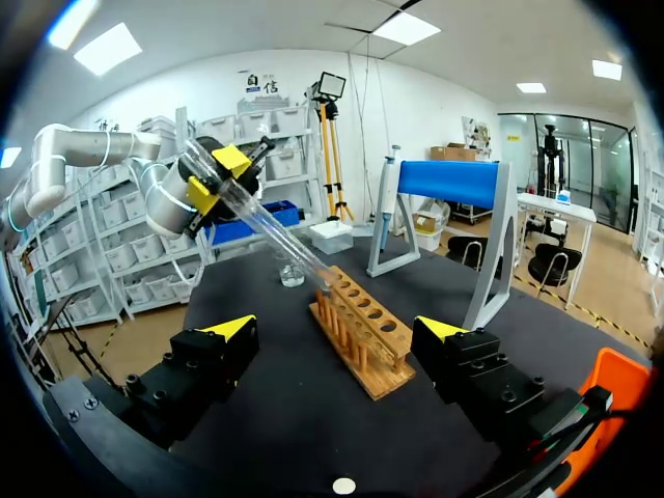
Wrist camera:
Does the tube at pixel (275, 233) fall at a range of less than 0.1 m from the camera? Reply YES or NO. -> NO.
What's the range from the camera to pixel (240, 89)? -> 1.81 m.
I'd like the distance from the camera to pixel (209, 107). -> 1.73 m.
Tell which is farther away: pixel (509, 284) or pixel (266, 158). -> Pixel (266, 158).
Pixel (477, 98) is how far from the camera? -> 3.40 m.
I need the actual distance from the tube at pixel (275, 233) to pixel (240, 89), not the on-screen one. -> 2.55 m.
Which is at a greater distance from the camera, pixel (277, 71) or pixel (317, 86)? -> Pixel (277, 71).
